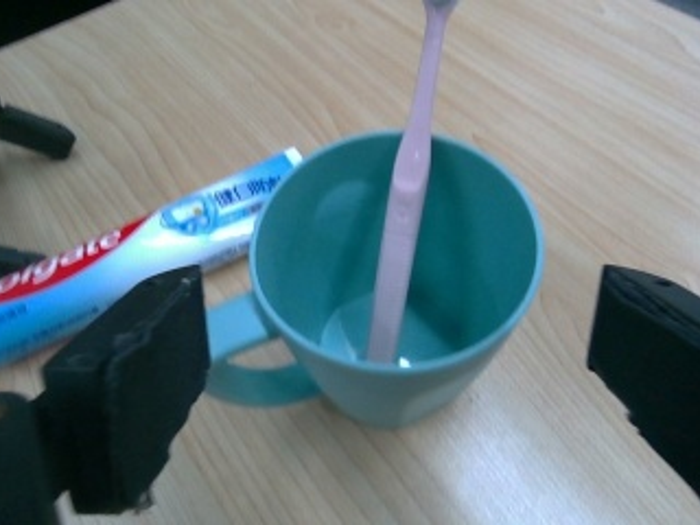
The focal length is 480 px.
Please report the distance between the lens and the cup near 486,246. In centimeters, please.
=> 17.5 cm
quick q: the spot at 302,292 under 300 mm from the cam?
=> Yes
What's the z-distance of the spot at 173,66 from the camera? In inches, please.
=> 14.1 in
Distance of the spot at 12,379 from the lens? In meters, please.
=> 0.236 m
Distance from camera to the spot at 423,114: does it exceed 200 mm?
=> No
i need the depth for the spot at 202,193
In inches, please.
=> 10.2 in
